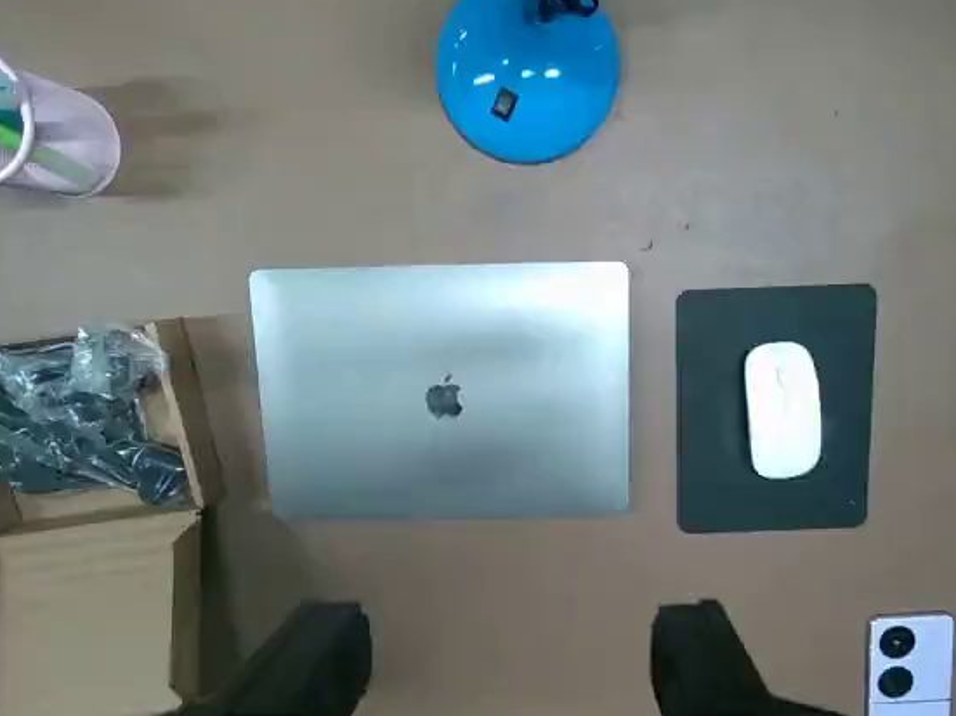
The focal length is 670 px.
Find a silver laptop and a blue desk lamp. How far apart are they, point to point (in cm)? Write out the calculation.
Silver laptop: pixel (432, 390), depth ≈ 55.3 cm
Blue desk lamp: pixel (528, 51), depth ≈ 50.3 cm
Difference across the image ≈ 26.8 cm
Depth difference = 55.3 - 50.3 = 5.0 cm
Distance = √(difference across the image² + depth difference²) = √(26.8² + 5.0²) = 27.3 cm
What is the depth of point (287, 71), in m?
0.52
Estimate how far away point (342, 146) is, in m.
0.52
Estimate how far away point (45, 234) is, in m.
0.54
